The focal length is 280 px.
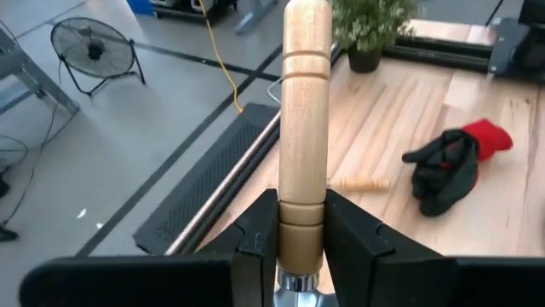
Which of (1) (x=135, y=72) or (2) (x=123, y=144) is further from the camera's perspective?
(1) (x=135, y=72)

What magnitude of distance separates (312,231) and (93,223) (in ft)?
5.958

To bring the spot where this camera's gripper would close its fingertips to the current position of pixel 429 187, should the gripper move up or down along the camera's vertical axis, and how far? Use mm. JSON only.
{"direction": "down", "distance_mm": 26}

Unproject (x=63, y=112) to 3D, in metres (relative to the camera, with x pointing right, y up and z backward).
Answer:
(-1.764, 0.359, -2.277)

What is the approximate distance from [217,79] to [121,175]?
3.365 feet

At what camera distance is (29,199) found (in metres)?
1.743

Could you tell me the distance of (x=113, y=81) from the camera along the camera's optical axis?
2490mm

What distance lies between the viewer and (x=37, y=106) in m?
2.431

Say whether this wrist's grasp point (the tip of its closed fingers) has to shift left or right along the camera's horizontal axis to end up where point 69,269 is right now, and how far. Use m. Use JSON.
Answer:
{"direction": "left", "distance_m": 0.037}

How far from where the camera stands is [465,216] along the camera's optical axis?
388 mm

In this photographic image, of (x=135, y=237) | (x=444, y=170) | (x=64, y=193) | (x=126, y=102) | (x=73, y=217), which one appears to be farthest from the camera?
(x=126, y=102)

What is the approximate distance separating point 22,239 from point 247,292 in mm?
2131

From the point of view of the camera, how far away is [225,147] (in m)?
0.780

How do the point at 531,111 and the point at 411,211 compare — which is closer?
the point at 411,211

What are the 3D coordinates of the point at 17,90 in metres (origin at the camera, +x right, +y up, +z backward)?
(-2.089, 0.529, -2.216)

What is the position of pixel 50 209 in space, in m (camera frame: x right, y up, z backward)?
(-1.367, -0.325, -1.663)

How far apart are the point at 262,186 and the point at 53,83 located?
2.451 meters

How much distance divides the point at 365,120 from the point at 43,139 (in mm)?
2525

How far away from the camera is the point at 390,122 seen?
521 millimetres

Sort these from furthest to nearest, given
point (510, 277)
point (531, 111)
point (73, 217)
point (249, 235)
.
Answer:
point (73, 217) > point (531, 111) > point (249, 235) > point (510, 277)

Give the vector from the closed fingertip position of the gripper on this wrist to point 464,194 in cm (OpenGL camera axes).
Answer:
(23.8, -3.1, -24.8)

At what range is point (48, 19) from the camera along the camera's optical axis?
11.108ft

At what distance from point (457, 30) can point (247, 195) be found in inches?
24.99

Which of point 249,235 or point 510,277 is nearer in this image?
point 510,277

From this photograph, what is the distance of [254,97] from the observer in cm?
200.3

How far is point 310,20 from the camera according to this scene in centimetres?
8.9

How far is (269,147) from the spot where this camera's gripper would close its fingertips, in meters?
0.419
